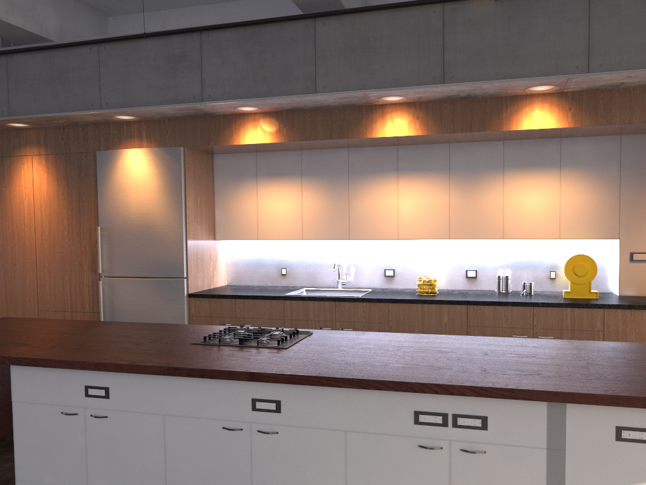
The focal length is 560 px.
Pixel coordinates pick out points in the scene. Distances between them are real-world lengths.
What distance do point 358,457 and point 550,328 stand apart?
2.39 meters

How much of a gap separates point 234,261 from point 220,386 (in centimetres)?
322

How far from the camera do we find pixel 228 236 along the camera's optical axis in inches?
229

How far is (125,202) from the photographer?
17.8ft

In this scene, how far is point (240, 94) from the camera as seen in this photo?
4.59m

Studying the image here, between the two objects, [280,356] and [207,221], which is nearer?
[280,356]

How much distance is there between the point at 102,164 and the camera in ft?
18.0

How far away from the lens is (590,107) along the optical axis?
436 centimetres

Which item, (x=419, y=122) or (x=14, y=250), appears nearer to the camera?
(x=419, y=122)

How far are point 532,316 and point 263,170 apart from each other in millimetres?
2953

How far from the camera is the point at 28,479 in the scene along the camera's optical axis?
3.34 metres

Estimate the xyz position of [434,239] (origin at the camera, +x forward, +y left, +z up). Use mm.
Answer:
(5274, -826, 142)

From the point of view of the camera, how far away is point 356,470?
2794 millimetres

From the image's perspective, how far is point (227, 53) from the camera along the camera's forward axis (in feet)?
15.1

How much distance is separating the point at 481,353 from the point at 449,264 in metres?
2.42

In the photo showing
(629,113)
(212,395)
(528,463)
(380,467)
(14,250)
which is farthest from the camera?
(14,250)

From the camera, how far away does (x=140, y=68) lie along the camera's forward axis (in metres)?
4.82

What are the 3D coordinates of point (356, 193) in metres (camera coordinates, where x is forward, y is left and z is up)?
(5.45, -0.10, 0.60)

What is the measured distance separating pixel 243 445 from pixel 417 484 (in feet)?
3.03

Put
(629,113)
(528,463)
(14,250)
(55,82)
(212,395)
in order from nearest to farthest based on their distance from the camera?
(528,463)
(212,395)
(629,113)
(55,82)
(14,250)

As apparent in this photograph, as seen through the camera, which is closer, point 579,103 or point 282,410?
point 282,410

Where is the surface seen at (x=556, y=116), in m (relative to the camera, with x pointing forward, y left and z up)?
(4.43, -1.66, 1.10)

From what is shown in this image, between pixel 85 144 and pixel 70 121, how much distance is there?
265mm
